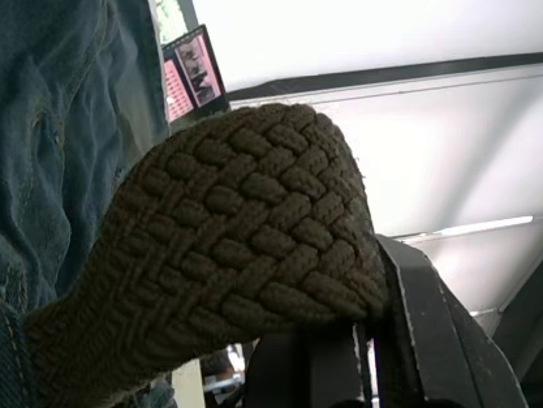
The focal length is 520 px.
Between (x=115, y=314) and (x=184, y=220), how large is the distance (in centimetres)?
2.1

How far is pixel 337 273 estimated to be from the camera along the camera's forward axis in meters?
0.069

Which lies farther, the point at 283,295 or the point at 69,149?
the point at 69,149

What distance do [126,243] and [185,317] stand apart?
1.6 cm

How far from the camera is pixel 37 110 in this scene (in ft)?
0.733

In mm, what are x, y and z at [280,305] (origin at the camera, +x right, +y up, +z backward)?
(1, -13, -68)

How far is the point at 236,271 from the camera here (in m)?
0.070

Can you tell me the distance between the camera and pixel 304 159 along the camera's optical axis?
0.250ft

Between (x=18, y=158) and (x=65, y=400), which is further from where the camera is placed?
(x=18, y=158)

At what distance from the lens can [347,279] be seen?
0.228 ft

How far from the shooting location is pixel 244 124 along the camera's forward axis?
7.8cm

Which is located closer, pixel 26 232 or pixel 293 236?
pixel 293 236

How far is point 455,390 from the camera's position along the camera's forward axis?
60 mm

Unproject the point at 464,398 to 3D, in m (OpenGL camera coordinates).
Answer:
(0.023, -0.024, -0.060)

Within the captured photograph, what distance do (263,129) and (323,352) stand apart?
0.034m

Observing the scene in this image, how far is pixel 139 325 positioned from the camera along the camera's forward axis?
0.078m
